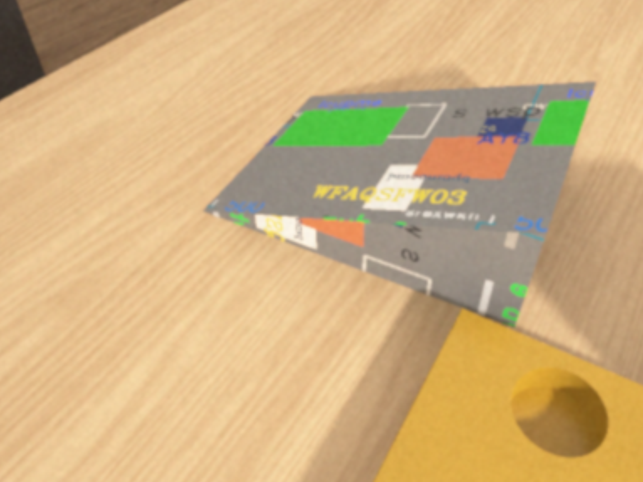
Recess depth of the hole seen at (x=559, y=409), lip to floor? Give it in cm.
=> 1.3
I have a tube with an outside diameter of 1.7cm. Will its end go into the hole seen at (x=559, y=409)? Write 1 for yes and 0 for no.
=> 1
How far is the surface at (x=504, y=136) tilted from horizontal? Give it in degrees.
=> 20
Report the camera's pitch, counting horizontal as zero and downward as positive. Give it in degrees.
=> 47
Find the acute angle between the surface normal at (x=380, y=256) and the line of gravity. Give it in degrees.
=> 90
